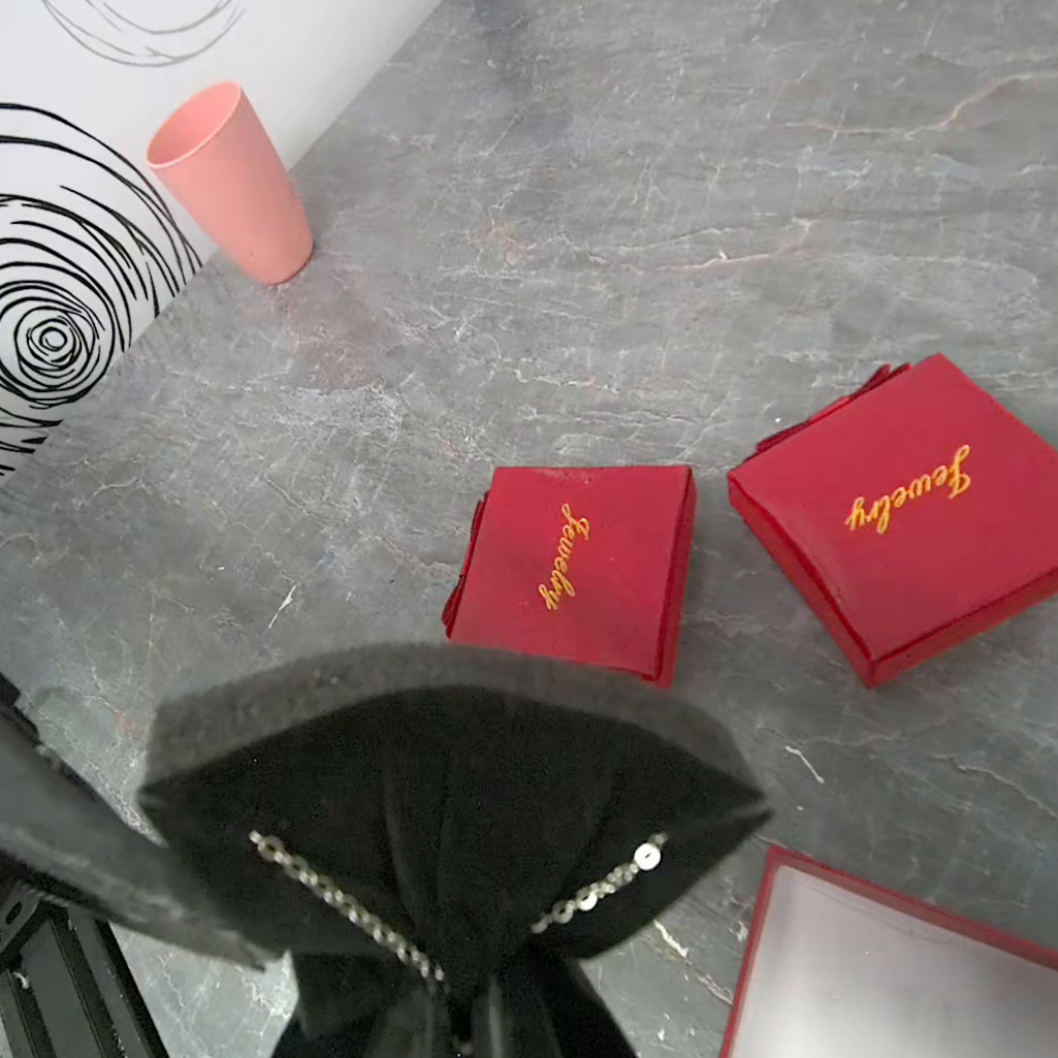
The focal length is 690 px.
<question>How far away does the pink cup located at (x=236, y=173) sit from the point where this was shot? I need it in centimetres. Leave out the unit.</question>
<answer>44.9</answer>
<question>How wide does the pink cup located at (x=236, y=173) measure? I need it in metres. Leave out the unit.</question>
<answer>0.071</answer>
